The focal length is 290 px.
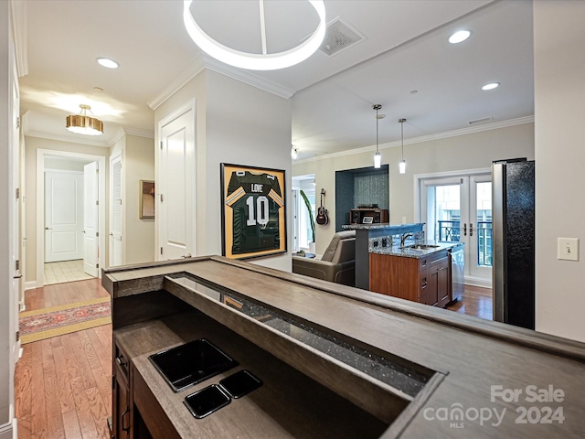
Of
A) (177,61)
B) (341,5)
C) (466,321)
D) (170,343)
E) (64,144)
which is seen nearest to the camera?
(466,321)

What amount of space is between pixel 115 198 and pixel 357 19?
494cm

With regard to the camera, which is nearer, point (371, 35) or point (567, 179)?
point (567, 179)

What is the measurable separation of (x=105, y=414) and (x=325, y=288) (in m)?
1.93

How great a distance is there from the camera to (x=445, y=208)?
5.55 meters

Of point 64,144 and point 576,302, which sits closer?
point 576,302

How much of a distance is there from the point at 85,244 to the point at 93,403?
4978mm

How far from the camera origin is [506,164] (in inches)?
84.0

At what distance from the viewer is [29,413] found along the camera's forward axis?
197 cm

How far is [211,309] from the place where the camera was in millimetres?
1080

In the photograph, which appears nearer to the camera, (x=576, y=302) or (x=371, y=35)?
(x=576, y=302)

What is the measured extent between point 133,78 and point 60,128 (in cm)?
279

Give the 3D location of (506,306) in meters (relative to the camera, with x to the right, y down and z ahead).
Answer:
(1.64, 0.67, 2.20)

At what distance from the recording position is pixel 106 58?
102 inches

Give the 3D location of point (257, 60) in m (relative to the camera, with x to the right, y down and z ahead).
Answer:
(-0.18, -0.82, 1.48)

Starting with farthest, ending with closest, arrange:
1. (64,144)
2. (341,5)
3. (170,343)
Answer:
(64,144)
(341,5)
(170,343)

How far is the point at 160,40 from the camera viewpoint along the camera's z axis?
7.59ft

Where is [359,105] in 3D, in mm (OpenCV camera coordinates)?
(908, -1538, 3873)

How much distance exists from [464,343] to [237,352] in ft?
3.15

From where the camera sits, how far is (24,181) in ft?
15.4

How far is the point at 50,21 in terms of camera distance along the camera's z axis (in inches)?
82.1

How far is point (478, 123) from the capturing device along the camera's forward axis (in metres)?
4.71

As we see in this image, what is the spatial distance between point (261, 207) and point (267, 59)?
1.66m
